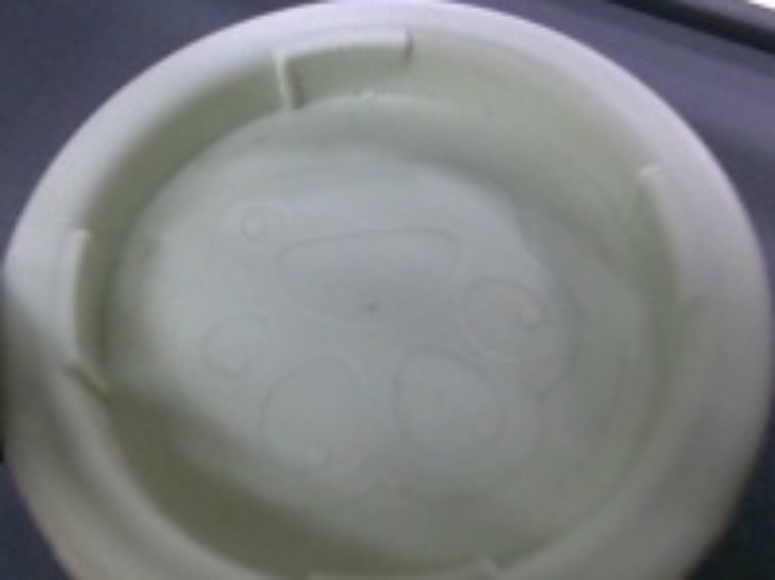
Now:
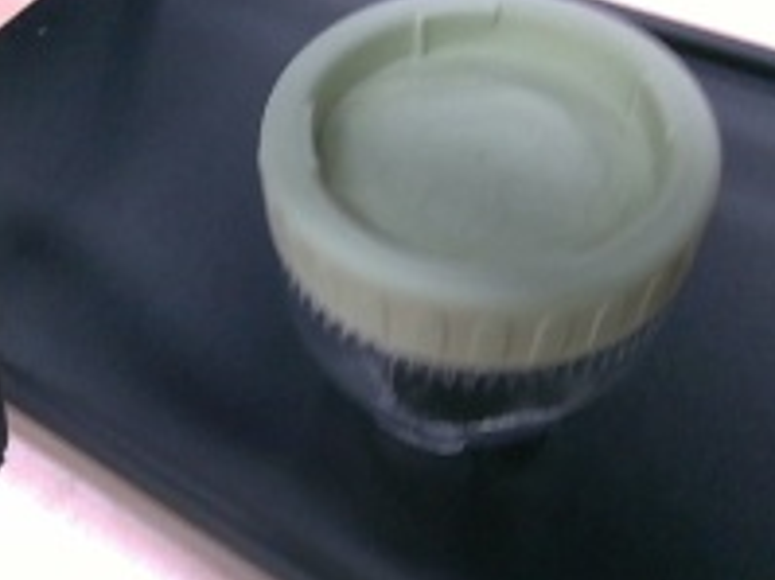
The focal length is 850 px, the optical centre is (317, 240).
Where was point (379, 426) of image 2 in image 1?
out of view
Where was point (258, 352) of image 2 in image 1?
hidden
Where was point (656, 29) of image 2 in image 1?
out of view
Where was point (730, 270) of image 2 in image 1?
hidden
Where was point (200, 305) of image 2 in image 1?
hidden
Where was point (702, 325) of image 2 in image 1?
hidden
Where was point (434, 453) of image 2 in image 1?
out of view
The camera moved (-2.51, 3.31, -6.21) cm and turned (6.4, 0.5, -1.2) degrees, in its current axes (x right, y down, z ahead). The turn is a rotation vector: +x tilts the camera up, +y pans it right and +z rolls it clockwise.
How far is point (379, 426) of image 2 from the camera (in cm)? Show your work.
In image 1: out of view, so can't triangulate
Depth: about 19.4 cm
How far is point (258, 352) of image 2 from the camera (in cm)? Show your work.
In image 1: hidden, so can't triangulate
Depth: about 20.9 cm
